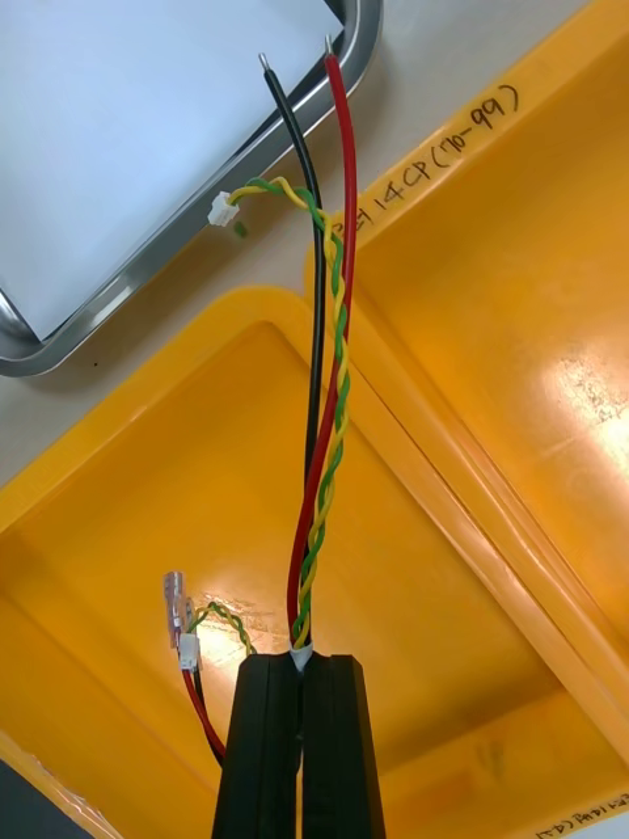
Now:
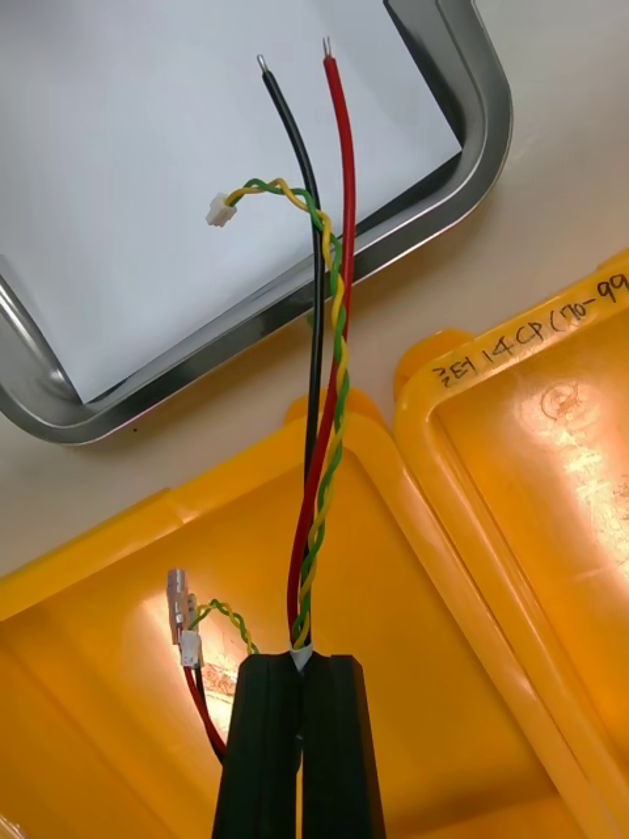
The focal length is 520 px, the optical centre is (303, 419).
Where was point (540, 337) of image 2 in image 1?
[426, 176]
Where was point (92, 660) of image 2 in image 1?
[91, 603]
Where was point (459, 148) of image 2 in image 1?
[341, 27]
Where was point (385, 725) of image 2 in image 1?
[382, 636]
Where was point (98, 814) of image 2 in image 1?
[117, 752]
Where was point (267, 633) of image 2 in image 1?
[251, 553]
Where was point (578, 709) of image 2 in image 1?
[544, 566]
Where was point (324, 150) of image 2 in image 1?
[220, 56]
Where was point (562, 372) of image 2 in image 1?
[489, 243]
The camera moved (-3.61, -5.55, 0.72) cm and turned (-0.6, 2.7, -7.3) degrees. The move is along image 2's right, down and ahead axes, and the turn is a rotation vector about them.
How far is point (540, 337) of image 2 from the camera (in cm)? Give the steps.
In image 1: (426, 176)
Lens distortion: small
Corrected for the turn = (426, 176) rotated by (0.6, -2.7, 7.3) degrees = (431, 188)
Disparity in y = 188 - 337 = -149 px
Pixels from centre = 188 - 419 = -231 px
Depth = (focal length * move down - pixels from centre * move ahead) / disparity = (520 * (-5.55) - (-231) * 0.72) / (-149) = (-2886 - (-166.32)) / (-149) = -2719.68 / (-149) = 18.3 cm
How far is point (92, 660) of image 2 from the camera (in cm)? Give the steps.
In image 1: (91, 603)
Lens distortion: small
Corrected for the turn = (91, 603) rotated by (0.6, -2.7, 7.3) degrees = (41, 570)
Disparity in y = 570 - 660 = -90 px
Pixels from centre = 570 - 419 = 151 px
Depth = (focal length * move down - pixels from centre * move ahead) / disparity = (520 * (-5.55) - 151 * 0.72) / (-90) = (-2886 - 108.72) / (-90) = -2994.72 / (-90) = 33.3 cm
